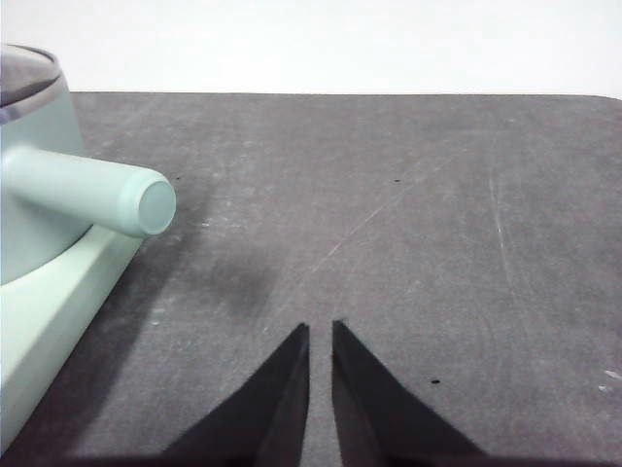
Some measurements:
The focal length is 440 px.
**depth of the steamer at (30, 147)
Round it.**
Around 22 cm.

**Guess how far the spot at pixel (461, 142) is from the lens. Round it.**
Around 52 cm.

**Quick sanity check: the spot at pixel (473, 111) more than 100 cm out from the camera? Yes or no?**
No.

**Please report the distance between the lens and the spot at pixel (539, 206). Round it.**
Around 40 cm.

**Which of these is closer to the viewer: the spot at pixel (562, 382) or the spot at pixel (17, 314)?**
The spot at pixel (17, 314).

